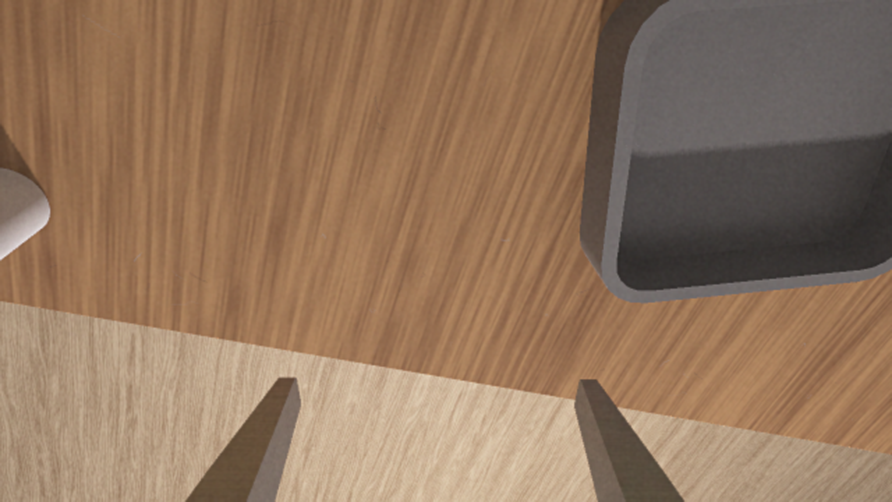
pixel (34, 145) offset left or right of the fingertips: left: 6 inches
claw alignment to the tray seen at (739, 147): right: 5 inches; up: 1 inch
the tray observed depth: 9 inches
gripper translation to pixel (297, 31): left: 2 inches; up: 3 inches; forward: 4 inches
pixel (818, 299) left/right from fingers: right: 8 inches
